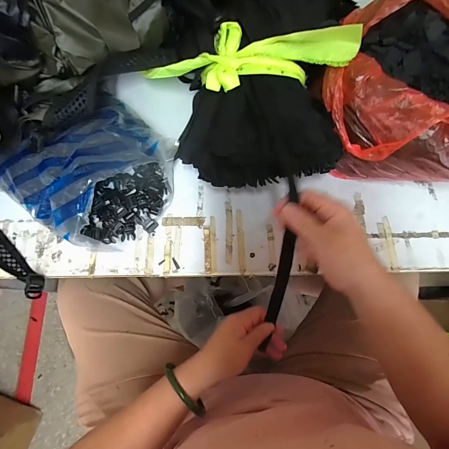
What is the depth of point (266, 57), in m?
0.367
